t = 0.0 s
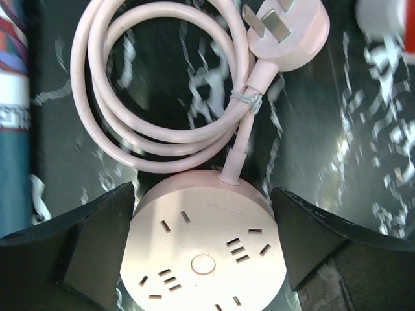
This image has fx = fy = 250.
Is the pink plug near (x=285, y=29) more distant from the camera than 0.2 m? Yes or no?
no
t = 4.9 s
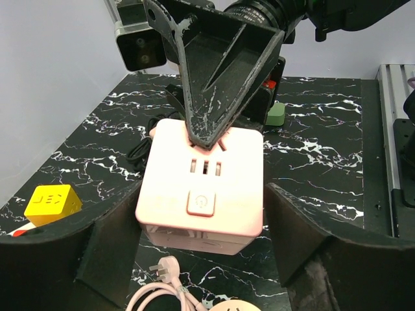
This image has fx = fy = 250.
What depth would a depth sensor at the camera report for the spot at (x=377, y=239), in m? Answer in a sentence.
The distance from the camera to the spot at (x=377, y=239) comes out to 0.074 m.
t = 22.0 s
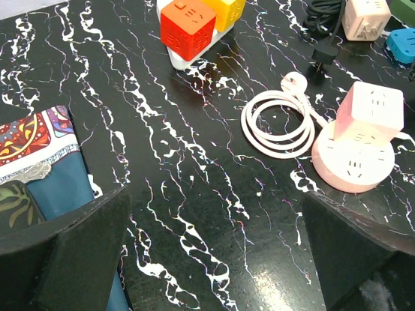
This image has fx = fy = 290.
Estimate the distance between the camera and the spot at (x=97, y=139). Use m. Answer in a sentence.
Seen from the camera, the spot at (x=97, y=139) lies at a depth of 0.422 m.
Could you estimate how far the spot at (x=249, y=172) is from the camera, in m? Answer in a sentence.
The z-distance from the camera to the spot at (x=249, y=172) is 0.391 m.
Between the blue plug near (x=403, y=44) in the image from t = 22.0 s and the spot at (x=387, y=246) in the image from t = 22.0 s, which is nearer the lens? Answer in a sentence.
In the comparison between the spot at (x=387, y=246) in the image from t = 22.0 s and the blue plug near (x=403, y=44) in the image from t = 22.0 s, the closer to the camera is the spot at (x=387, y=246) in the image from t = 22.0 s.
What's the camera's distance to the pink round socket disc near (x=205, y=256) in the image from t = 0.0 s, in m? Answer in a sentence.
Measured from the camera, the pink round socket disc near (x=205, y=256) in the image from t = 0.0 s is 0.139 m away.
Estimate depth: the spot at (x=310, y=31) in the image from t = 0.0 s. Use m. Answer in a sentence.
In camera coordinates, the spot at (x=310, y=31) in the image from t = 0.0 s has a depth of 0.113 m.
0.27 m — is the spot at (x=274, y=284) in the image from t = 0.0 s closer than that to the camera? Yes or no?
yes
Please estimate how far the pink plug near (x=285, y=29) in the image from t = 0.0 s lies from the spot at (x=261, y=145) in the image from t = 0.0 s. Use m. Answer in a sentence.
The distance from the pink plug near (x=285, y=29) in the image from t = 0.0 s to the spot at (x=261, y=145) in the image from t = 0.0 s is 0.066 m.
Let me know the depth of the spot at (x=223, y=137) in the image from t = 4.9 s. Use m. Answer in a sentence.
The spot at (x=223, y=137) in the image from t = 4.9 s appears at a camera distance of 0.134 m.
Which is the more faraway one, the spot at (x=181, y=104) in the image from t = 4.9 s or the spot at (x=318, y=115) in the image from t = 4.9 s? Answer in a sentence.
Measured from the camera, the farther of the spot at (x=181, y=104) in the image from t = 4.9 s and the spot at (x=318, y=115) in the image from t = 4.9 s is the spot at (x=318, y=115) in the image from t = 4.9 s.
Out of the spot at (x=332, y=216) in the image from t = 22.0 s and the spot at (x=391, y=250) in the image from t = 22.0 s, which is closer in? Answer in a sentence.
Between the spot at (x=332, y=216) in the image from t = 22.0 s and the spot at (x=391, y=250) in the image from t = 22.0 s, the one closer to the camera is the spot at (x=391, y=250) in the image from t = 22.0 s.
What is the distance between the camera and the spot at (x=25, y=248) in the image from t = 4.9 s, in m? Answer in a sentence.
The z-distance from the camera to the spot at (x=25, y=248) in the image from t = 4.9 s is 0.051 m.
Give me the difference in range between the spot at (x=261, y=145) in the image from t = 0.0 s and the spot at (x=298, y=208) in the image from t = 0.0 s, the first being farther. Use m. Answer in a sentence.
The spot at (x=261, y=145) in the image from t = 0.0 s is more remote from the camera than the spot at (x=298, y=208) in the image from t = 0.0 s by 0.048 m.
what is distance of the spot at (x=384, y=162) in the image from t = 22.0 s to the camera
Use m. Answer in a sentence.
Seen from the camera, the spot at (x=384, y=162) in the image from t = 22.0 s lies at a depth of 0.360 m.
